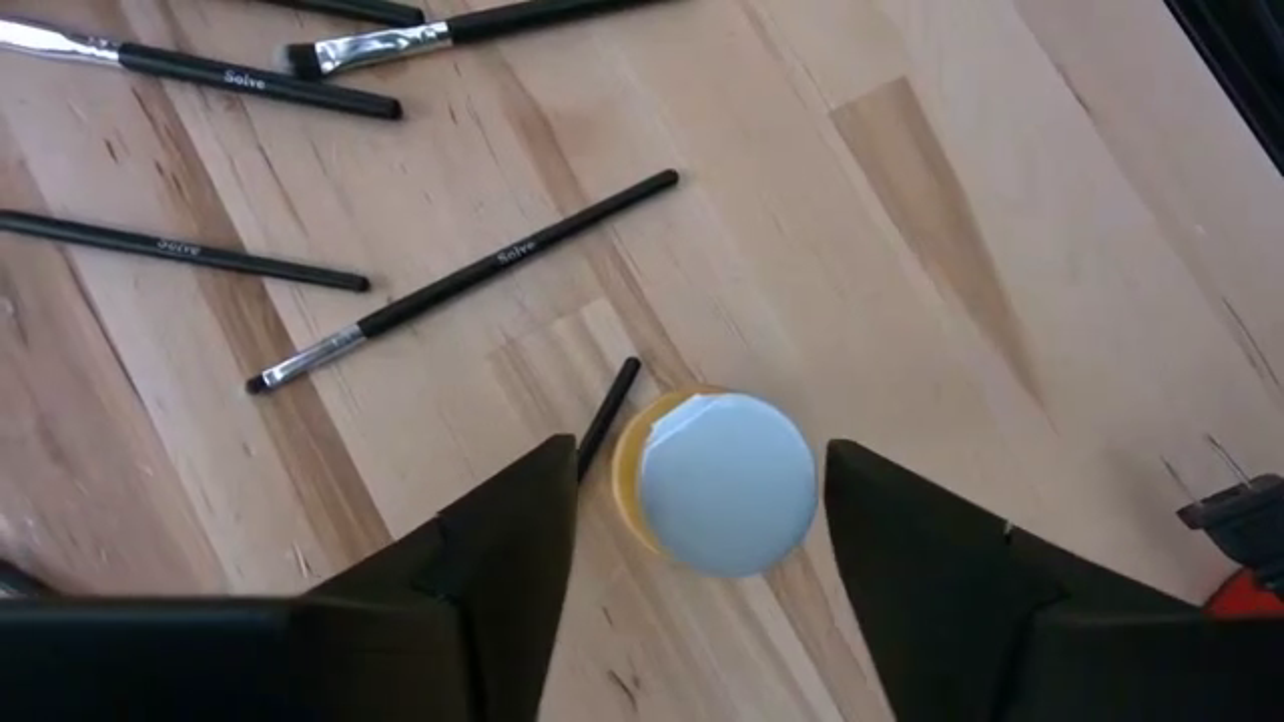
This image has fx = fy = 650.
### How wide is the white cap, for grasping purposes in meters?
0.026

